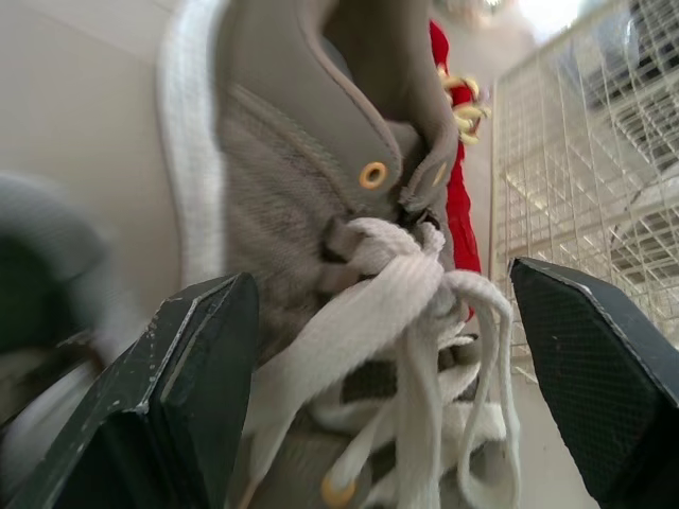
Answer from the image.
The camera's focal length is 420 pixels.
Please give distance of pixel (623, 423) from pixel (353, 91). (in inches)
4.0in
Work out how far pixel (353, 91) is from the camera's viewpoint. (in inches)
4.7in
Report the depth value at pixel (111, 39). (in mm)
161mm
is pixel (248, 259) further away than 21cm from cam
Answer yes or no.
no
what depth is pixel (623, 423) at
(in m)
0.061m
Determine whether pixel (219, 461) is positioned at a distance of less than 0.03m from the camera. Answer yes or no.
no
